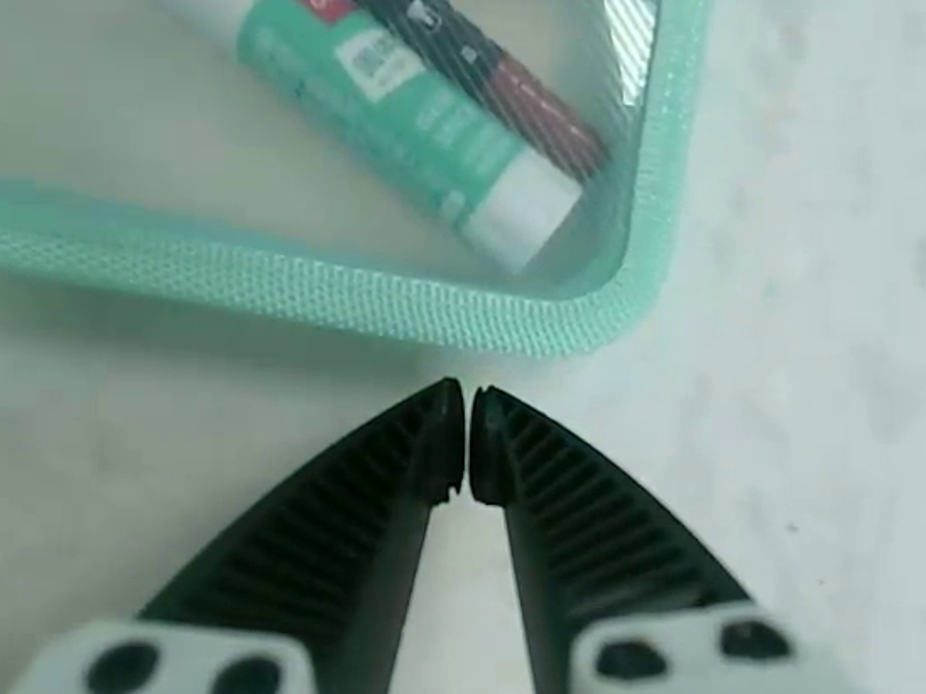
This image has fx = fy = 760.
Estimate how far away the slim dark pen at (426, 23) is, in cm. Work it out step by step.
Physical size ≈ 1.3 cm
Opposite edges: (409, 45), (445, 0)
Size in pixels = √((445 - 409)² + (45 - 0)²) = 58 px
Distance from the camera = focal length × physical size / size in pixels = 760 × 1.3 / 58 = 17.0 cm
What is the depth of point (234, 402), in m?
0.161
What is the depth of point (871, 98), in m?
0.191
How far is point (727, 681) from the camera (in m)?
0.075
